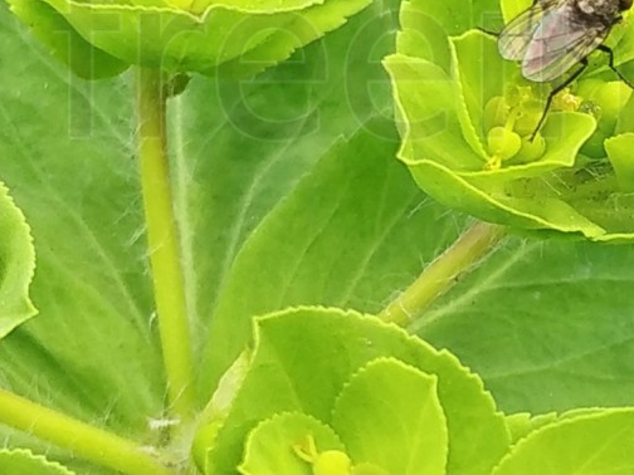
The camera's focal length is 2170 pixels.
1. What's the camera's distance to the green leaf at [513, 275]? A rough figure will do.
4 in
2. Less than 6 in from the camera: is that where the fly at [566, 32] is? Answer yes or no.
yes
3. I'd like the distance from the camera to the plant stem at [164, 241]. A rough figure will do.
4 in
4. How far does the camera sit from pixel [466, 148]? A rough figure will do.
3 in
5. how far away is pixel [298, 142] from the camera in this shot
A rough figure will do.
4 in
